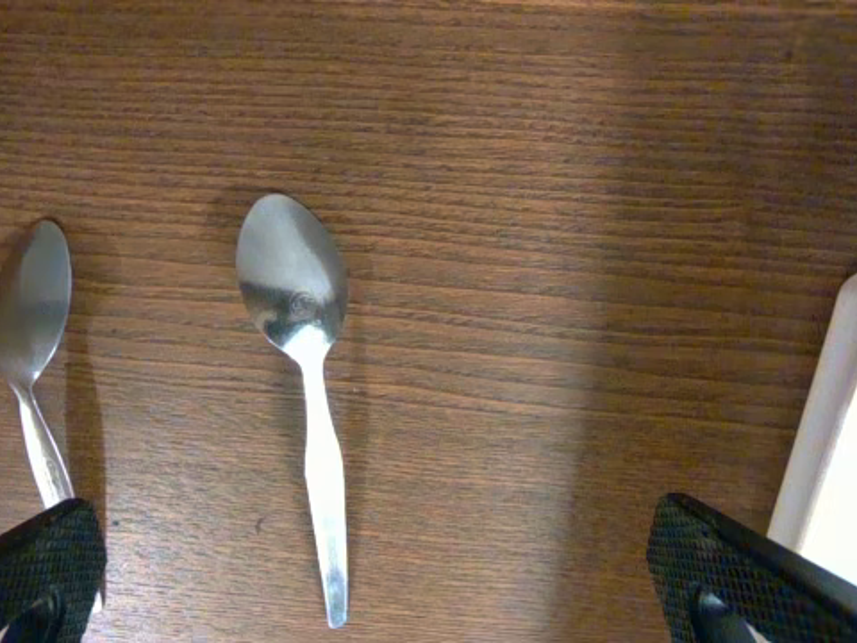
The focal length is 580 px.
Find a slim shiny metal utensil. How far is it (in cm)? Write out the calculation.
Position in the image: (34, 279)
Endpoints: (27, 235), (31, 469)
Apparent span = sqrt((31 - 27)^2 + (469 - 235)^2) = 234 px
True span ≈ 6.9 cm
Distance from the camera = focal length * true span / apparent span = 580 * 6.9 / 234 = 17.1 cm
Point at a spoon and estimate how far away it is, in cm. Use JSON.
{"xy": [290, 265], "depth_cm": 15.5}
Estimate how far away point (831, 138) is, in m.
0.139
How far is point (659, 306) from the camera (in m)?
0.154
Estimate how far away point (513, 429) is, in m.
0.167
